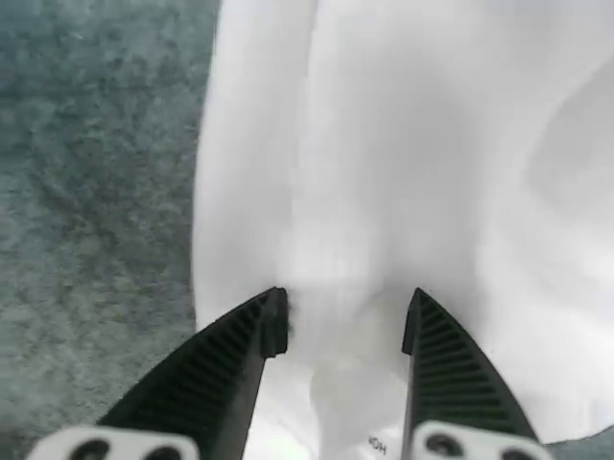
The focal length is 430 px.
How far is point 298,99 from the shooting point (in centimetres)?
12.0

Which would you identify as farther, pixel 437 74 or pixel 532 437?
pixel 437 74

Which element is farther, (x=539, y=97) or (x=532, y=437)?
(x=539, y=97)

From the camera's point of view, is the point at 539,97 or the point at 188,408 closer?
the point at 188,408

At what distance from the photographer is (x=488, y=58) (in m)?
0.118

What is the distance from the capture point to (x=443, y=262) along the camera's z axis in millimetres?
133

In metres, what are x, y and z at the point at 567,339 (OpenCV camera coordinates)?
(0.083, 0.036, 0.143)

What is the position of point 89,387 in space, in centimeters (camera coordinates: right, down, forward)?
(-8.3, 5.8, 15.9)

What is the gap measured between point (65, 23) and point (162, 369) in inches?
3.60

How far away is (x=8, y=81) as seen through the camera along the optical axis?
11.8cm

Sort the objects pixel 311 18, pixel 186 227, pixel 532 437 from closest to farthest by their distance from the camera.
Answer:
pixel 532 437 → pixel 311 18 → pixel 186 227

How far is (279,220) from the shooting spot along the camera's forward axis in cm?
12.8

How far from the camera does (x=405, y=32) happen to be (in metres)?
0.115

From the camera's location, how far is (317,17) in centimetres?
11.3

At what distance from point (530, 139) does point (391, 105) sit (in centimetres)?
4.2

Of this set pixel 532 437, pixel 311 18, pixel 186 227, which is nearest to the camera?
pixel 532 437

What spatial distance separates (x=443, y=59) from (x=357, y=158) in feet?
0.114

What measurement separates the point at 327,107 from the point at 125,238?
2.95 inches

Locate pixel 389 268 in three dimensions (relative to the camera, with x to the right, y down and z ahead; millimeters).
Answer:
(23, 12, 133)

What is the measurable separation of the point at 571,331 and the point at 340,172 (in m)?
0.093

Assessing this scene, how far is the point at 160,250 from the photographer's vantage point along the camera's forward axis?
0.138 m

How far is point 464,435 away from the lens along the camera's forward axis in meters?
0.073

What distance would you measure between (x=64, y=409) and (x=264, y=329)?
0.102 m
